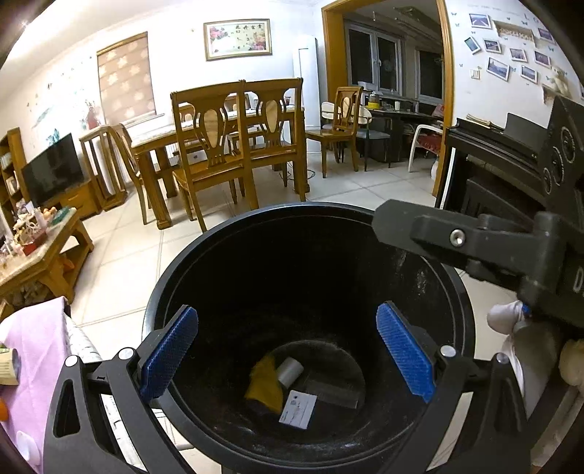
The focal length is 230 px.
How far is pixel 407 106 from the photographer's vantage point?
3.056 meters

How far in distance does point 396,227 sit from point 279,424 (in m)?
0.283

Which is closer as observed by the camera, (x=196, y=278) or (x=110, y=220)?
(x=196, y=278)

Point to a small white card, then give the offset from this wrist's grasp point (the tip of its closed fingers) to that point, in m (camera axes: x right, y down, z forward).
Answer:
(297, 408), offset (0.014, 0.183, 0.111)

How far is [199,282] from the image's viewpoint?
22.7 centimetres

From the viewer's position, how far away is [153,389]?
58 mm

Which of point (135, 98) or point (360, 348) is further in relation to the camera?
point (135, 98)

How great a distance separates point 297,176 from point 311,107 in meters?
1.777

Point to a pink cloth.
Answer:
[35,349]

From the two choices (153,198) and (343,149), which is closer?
(153,198)

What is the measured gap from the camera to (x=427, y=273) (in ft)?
0.657

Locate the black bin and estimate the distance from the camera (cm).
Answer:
(204, 255), 23.3 cm

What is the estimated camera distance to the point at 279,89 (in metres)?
1.221

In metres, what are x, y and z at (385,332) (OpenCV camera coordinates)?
(0.049, 0.043, 0.098)

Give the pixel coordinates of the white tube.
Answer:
(290, 369)

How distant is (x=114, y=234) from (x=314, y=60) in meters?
3.313

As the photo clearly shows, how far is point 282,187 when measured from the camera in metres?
2.170

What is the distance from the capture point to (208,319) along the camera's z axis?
0.242 m

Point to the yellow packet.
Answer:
[264,389]

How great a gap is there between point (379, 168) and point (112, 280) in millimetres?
3007

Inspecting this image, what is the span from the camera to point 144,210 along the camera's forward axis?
69.58 inches

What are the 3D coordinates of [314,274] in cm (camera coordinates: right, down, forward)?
(3.9, 4.3, 31.6)
